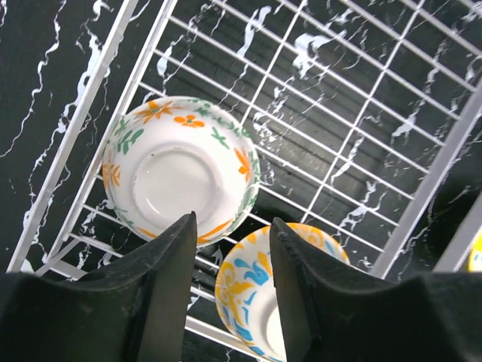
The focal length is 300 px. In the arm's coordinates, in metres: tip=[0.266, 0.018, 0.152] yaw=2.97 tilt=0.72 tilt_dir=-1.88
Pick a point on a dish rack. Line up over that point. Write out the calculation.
Dish rack: at (263, 120)
Where the gripper would land: (224, 200)
Offset right in the picture ≈ 0.044 m
Offset up in the picture ≈ 0.057 m
Picture right, in the arm's axes = (cos(yaw), sin(yaw)) = (cos(2.97), sin(2.97)) = (-0.985, 0.171)
Picture up, in the arm's axes = (-sin(yaw), cos(yaw)) = (-0.171, -0.985)
Move = offset right * picture right + offset up * picture up = 0.044 * (-0.985, 0.171) + 0.057 * (-0.171, -0.985) = (-0.053, -0.049) m
Goal = tip + move = (0.266, 0.018) + (-0.053, -0.049) = (0.213, -0.031) m
Length of the move = sqrt((-0.053)^2 + (-0.049)^2) = 0.072 m
Lined up before moving (within 0.02 m)? 0.072 >= 0.02, so no
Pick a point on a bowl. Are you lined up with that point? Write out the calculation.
Bowl: at (179, 157)
Where the gripper would land: (224, 200)
Offset right in the picture ≈ -0.028 m
Offset up in the picture ≈ 0.029 m
Picture right, in the arm's axes = (cos(yaw), sin(yaw)) = (cos(2.97), sin(2.97)) = (-0.985, 0.171)
Picture up, in the arm's axes = (-sin(yaw), cos(yaw)) = (-0.171, -0.985)
Move = offset right * picture right + offset up * picture up = -0.028 * (-0.985, 0.171) + 0.029 * (-0.171, -0.985) = (0.023, -0.033) m
Goal = tip + move = (0.266, 0.018) + (0.023, -0.033) = (0.289, -0.015) m
Length of the move = sqrt(0.023^2 + (-0.033)^2) = 0.040 m
Lined up (within 0.02 m)? 0.040 >= 0.02, so no
